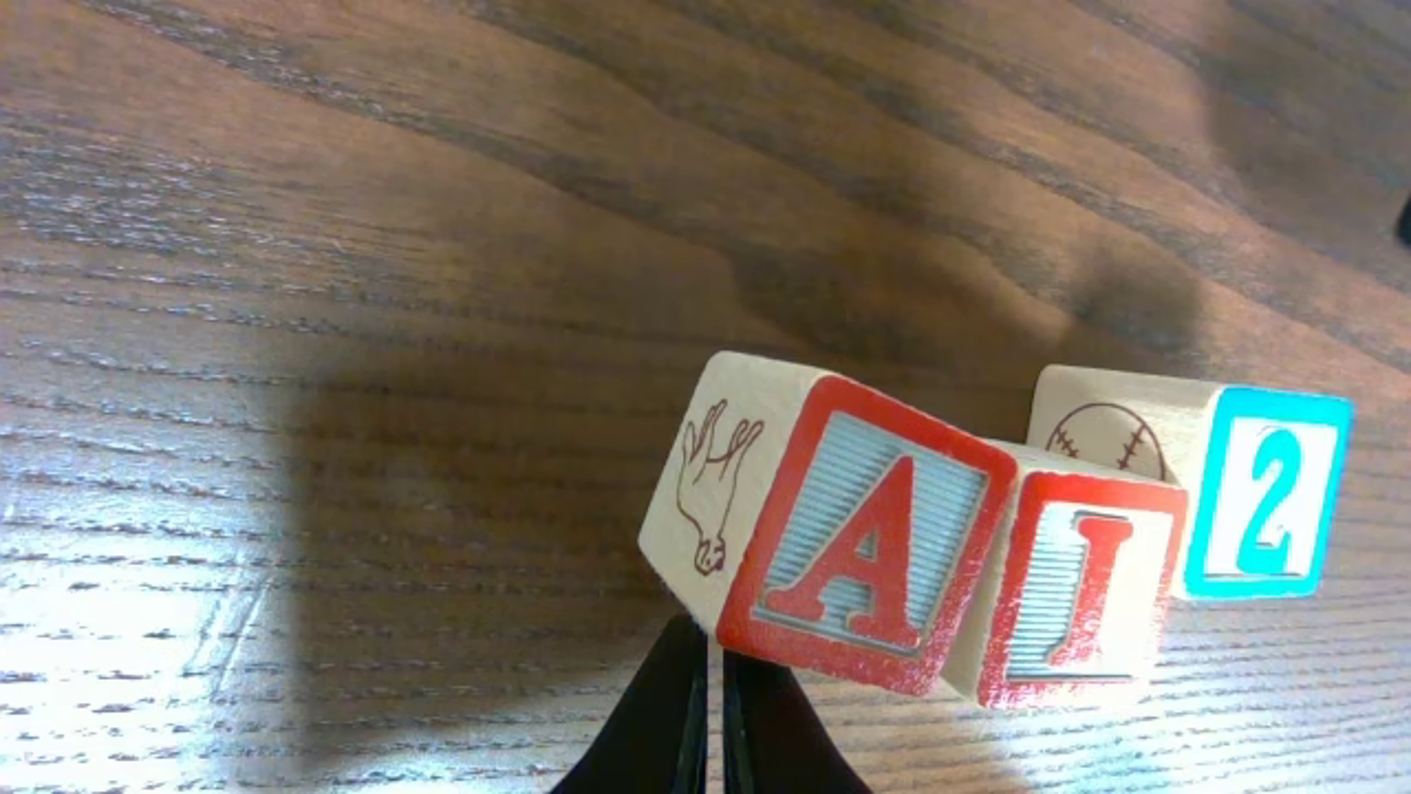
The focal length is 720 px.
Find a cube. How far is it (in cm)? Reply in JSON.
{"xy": [825, 514], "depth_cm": 7.4}
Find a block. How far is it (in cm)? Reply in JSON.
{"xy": [1054, 642], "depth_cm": 8.7}
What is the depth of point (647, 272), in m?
0.094
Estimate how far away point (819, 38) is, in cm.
9.8
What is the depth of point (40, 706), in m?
0.077
